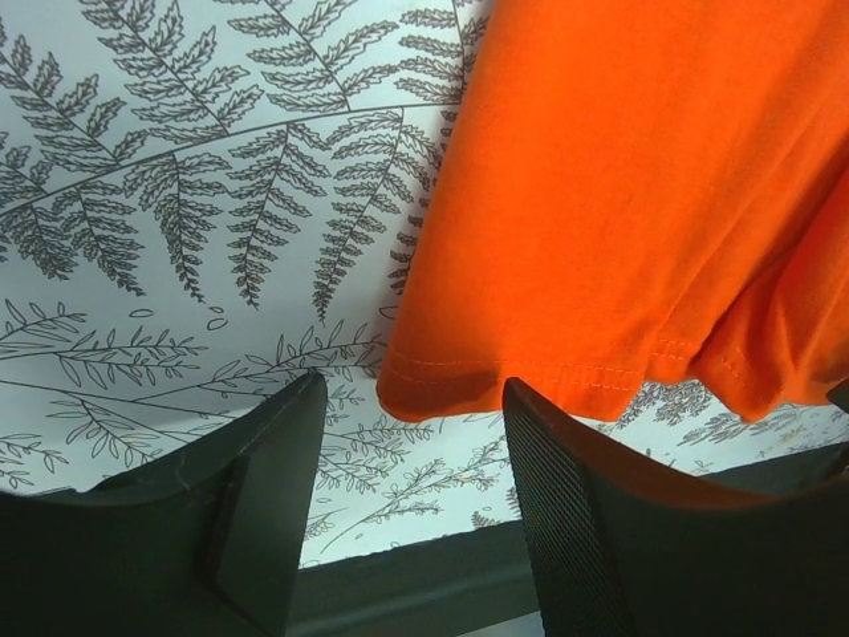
Horizontally, the orange fabric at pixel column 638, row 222 is offset from the gripper to the right.
The forward distance from the fingertips along the tool axis to the orange fabric is 3 cm.
